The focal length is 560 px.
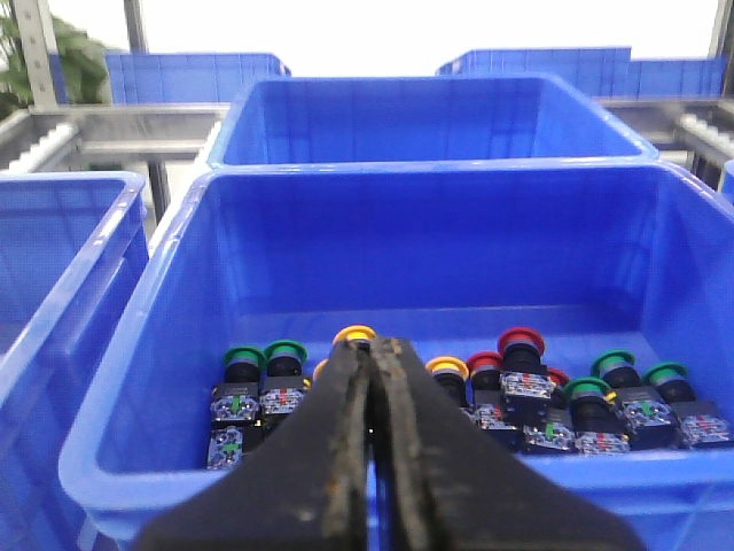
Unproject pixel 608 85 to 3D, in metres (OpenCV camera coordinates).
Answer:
(0.644, -0.440, 1.517)

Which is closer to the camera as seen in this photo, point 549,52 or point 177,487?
point 177,487

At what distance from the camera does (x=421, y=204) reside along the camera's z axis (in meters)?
0.516

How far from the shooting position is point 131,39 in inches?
72.94

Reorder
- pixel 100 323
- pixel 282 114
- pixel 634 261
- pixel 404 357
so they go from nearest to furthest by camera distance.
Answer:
1. pixel 404 357
2. pixel 100 323
3. pixel 634 261
4. pixel 282 114

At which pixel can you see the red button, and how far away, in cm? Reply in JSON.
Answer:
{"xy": [520, 341], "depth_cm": 46.4}

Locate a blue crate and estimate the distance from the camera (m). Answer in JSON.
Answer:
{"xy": [149, 344], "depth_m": 0.325}

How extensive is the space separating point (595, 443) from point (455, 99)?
1.719 ft

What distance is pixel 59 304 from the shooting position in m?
0.335

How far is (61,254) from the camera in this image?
1.698 feet

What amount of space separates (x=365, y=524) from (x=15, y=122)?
3.798ft

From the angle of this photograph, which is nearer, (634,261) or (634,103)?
(634,261)

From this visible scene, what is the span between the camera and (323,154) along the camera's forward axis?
82.4cm

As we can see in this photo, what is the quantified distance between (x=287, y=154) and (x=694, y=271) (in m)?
0.547

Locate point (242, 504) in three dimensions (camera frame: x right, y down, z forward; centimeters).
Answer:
(-1.4, 2.8, 6.3)

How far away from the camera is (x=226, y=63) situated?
4.745ft

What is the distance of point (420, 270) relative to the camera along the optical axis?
0.555m

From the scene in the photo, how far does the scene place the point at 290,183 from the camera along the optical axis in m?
0.496

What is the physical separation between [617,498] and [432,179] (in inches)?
12.24
